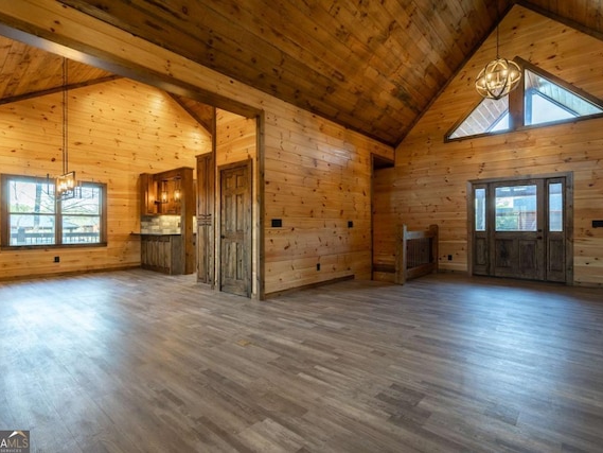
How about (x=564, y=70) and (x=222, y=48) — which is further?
(x=564, y=70)

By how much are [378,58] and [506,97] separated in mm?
3177

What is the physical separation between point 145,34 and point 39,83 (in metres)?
4.87

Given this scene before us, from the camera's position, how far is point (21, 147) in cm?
664

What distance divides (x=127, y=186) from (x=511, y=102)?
9.21 m

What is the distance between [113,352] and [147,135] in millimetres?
7336

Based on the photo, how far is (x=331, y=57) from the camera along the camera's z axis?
480cm

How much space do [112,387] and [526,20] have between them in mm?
8632

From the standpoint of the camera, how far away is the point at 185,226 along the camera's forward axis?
24.7 ft

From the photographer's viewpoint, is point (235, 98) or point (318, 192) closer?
point (235, 98)

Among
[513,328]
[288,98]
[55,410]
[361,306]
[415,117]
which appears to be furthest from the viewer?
[415,117]

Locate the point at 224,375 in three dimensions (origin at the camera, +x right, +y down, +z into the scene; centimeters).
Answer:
(-57, 110, 231)

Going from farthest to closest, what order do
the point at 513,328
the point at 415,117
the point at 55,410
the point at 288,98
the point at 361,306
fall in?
the point at 415,117 → the point at 288,98 → the point at 361,306 → the point at 513,328 → the point at 55,410

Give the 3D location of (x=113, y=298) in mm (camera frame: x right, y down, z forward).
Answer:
(-2892, 1109, 4808)

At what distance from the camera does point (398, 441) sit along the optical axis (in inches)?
62.3

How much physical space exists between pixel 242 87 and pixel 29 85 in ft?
16.5

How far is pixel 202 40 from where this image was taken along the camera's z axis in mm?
3675

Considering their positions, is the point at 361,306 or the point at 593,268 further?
the point at 593,268

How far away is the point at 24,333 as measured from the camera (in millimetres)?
3226

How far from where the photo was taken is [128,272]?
779 cm

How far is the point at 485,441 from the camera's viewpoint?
1.58 m

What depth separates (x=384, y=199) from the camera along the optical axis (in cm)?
811

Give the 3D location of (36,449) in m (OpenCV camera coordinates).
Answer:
(-1.29, 1.08, 1.52)
